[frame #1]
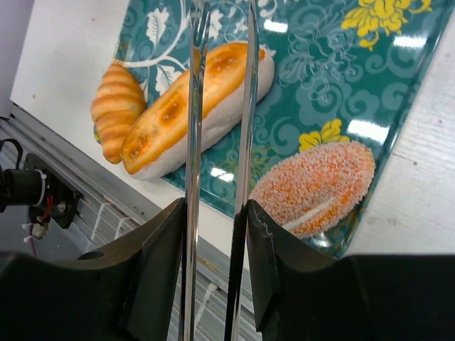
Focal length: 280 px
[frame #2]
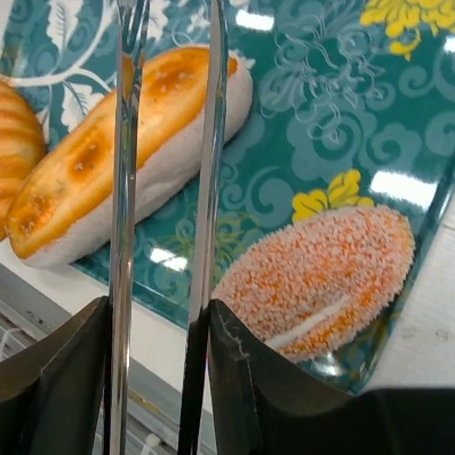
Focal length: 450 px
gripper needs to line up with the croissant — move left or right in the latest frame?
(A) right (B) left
(B) left
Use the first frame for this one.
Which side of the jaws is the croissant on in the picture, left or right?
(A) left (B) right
(A) left
